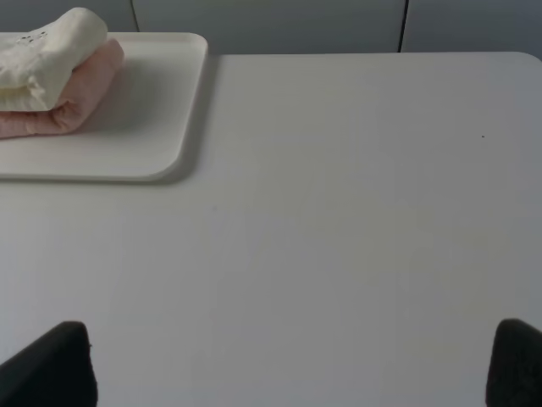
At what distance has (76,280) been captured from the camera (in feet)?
1.393

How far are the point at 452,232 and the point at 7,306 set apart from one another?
37.1 centimetres

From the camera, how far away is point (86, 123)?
22.50 inches

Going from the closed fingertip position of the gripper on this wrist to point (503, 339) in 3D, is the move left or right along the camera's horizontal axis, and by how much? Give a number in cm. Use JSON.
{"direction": "right", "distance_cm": 4.7}

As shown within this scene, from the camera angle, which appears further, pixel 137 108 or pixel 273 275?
pixel 137 108

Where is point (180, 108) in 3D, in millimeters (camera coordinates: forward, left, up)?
(581, 104, 110)

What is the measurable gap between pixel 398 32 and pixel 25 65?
1.533 feet

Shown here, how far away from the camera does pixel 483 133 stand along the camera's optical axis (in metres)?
0.527

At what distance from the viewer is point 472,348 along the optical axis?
38.2 cm

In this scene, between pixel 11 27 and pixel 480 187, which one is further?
pixel 11 27

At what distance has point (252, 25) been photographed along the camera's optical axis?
0.718 meters

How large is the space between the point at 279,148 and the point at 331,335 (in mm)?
206

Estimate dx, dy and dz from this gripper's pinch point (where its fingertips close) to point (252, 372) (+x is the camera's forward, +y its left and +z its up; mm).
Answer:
(251, 17, -90)

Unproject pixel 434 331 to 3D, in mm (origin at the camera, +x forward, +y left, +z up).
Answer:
(391, -121, -95)

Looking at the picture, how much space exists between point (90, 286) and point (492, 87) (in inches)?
18.17

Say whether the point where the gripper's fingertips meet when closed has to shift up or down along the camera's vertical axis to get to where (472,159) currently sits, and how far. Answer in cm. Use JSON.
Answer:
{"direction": "up", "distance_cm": 7.4}

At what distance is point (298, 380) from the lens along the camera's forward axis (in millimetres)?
368

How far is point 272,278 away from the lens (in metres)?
0.422

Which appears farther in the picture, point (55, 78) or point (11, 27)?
point (11, 27)

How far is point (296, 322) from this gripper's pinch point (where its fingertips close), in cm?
28.3

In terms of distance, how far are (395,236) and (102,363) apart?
25.4 centimetres

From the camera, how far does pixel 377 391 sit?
362 millimetres

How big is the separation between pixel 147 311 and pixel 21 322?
0.316ft

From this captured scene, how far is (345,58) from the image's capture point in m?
0.616

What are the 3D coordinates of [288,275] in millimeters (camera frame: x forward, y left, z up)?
(424, -12, -57)
